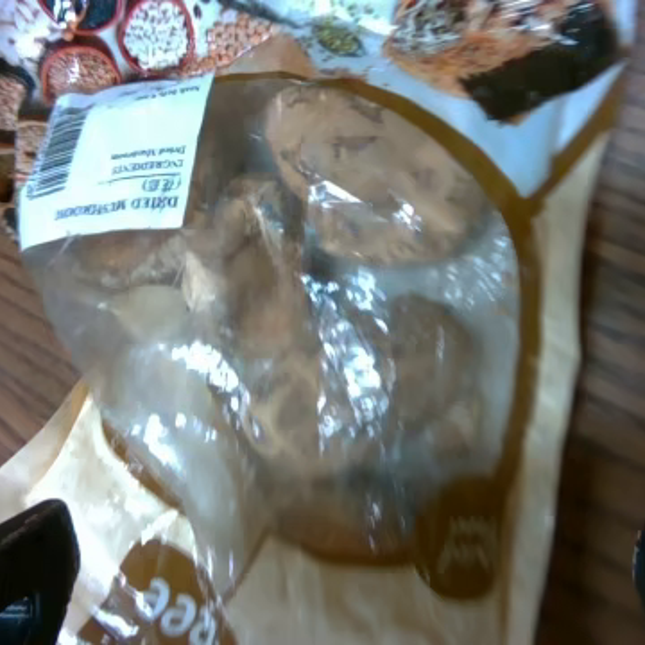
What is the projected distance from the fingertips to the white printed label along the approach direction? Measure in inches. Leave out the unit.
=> 2.0
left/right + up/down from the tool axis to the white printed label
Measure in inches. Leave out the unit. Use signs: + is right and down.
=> (-2.0, -2.0)
